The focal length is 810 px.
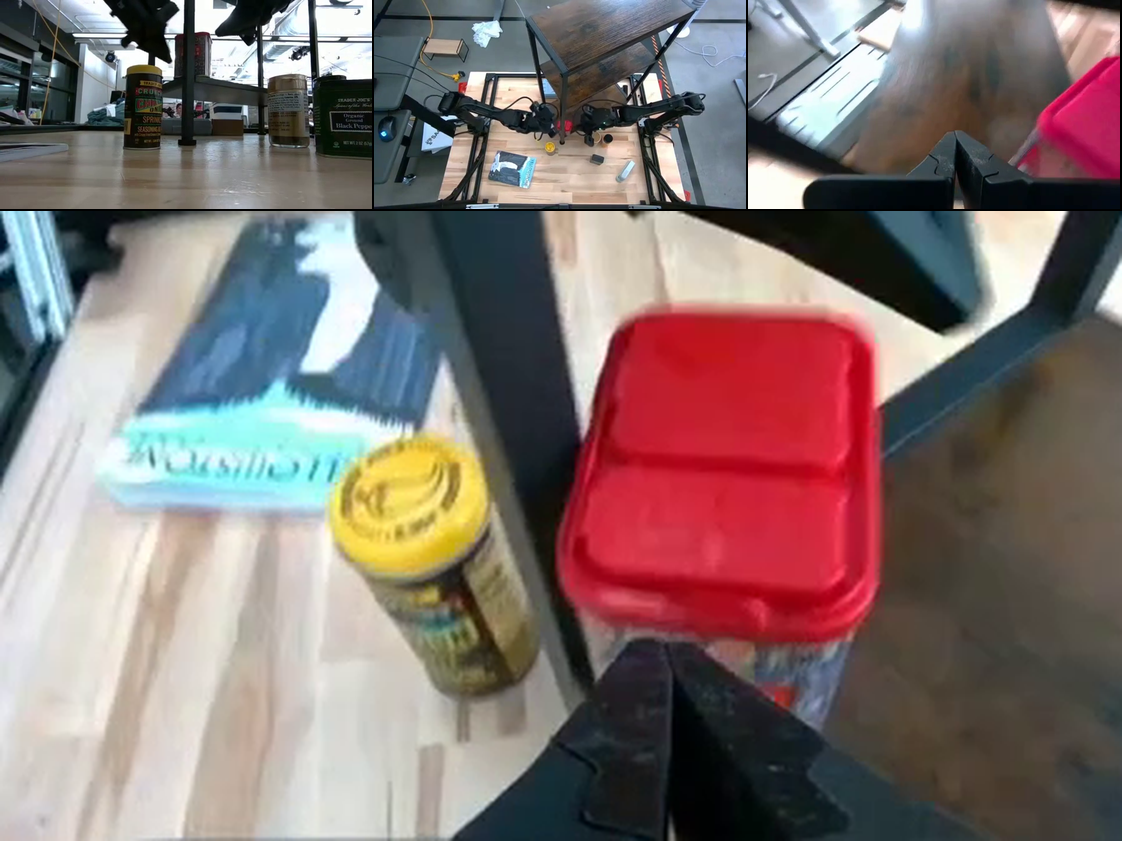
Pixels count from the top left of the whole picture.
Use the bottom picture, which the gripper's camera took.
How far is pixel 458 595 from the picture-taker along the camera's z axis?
259mm

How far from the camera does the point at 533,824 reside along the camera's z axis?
59 mm

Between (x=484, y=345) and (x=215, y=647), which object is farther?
(x=215, y=647)

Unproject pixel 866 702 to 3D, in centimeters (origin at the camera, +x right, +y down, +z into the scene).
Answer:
(7.1, 4.1, 18.5)

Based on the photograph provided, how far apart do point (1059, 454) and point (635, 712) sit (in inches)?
7.49

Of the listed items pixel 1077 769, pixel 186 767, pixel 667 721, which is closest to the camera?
pixel 667 721

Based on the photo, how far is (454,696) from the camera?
0.322m

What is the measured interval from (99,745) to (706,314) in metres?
0.314

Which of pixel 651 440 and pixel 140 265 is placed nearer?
pixel 651 440

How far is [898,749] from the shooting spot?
177 mm

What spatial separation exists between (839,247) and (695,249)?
0.317m

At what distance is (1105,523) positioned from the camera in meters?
0.201

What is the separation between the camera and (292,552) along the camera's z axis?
0.378m

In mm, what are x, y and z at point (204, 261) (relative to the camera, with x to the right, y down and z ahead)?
(-227, -169, 525)

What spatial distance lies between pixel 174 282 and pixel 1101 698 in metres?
0.535

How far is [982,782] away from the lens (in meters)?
0.171

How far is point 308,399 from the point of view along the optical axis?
0.426 meters

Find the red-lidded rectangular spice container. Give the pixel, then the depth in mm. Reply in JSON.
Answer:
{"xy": [726, 481], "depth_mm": 128}
